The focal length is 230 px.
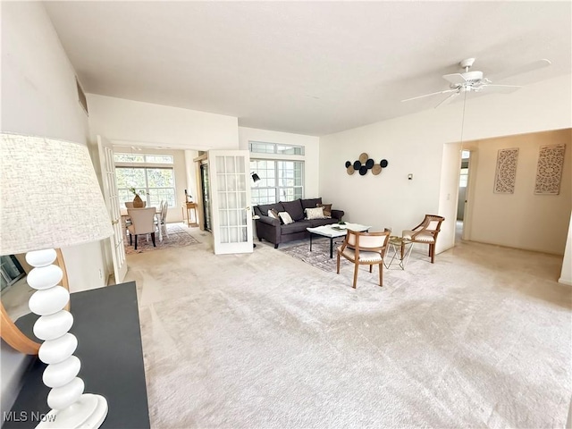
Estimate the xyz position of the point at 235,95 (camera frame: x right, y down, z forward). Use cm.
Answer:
(-75, -177, 345)

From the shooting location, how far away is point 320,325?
232cm

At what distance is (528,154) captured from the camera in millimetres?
4555

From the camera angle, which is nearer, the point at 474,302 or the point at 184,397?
the point at 184,397

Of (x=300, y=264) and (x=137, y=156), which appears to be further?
(x=137, y=156)

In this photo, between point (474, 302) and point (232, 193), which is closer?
point (474, 302)

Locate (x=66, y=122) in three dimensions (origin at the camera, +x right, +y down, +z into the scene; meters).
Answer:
(-2.02, -0.84, 2.15)

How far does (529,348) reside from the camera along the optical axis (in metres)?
1.99

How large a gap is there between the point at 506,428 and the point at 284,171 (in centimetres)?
575

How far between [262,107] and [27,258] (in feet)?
13.0

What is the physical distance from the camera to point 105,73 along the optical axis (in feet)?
9.08

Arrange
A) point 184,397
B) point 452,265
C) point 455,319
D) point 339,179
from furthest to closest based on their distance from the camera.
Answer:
point 339,179 → point 452,265 → point 455,319 → point 184,397

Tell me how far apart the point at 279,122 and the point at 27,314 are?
4879 mm

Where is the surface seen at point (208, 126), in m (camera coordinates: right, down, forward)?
(-1.45, -1.65, 4.36)

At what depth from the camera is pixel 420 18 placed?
1.83 meters

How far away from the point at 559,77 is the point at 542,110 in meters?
0.38

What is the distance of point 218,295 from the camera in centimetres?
295

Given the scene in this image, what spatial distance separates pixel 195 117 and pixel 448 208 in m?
5.11

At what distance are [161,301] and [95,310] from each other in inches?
68.0

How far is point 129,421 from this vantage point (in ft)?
2.15

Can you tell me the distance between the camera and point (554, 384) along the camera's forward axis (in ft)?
5.38

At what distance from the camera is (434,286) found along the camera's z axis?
313cm

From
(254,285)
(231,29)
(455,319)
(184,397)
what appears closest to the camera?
(184,397)
